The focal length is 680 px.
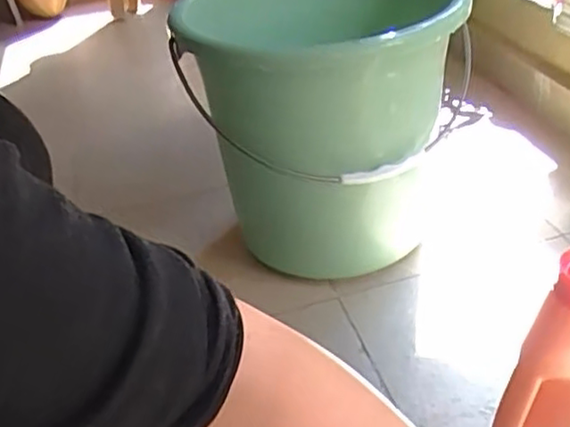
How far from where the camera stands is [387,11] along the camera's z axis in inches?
34.32

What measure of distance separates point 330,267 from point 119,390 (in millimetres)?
625

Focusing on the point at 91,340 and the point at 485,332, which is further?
the point at 485,332

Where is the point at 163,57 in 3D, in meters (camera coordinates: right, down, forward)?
(-0.302, -0.389, 1.687)

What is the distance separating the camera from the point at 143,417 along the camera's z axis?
243mm

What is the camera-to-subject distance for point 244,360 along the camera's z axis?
28.2 cm

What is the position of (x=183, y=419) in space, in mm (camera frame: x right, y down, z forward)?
(-38, 76, 255)

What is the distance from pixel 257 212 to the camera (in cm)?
79.6

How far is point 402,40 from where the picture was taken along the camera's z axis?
0.638 m

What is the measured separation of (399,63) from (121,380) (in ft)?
1.699

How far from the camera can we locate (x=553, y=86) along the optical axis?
3.469 feet

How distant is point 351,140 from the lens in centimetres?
69.3

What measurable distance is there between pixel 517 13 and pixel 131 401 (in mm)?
1074

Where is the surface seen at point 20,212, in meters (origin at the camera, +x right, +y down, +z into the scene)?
(-0.078, 0.000, 0.204)

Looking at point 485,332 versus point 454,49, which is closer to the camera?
point 485,332

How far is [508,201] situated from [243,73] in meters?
0.513

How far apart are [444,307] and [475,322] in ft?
0.163

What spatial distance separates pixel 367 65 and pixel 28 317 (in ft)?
1.673

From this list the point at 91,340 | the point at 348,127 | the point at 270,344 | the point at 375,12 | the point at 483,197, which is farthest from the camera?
the point at 483,197

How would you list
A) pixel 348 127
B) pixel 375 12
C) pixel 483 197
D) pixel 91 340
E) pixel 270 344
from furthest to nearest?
pixel 483 197, pixel 375 12, pixel 348 127, pixel 270 344, pixel 91 340

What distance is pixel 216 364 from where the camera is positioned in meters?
0.259

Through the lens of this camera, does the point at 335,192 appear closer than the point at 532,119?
Yes

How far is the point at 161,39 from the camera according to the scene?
177.0 centimetres
